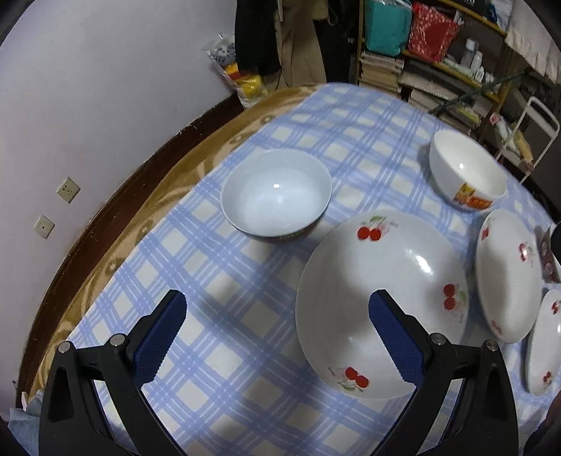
From where the camera is, is the spot at x=390, y=52 the more distant one compared to the spot at x=92, y=277? (yes/no)
yes

From where the camera is, is the spot at x=447, y=328 the more distant one compared to the spot at x=103, y=338? (yes/no)
no

From where the camera is, is the spot at x=196, y=271 the more distant one compared to the spot at x=268, y=376? (yes/no)
yes

Let me know whether the spot at x=372, y=359 is farther from the camera than 28 cm. (yes/no)
no

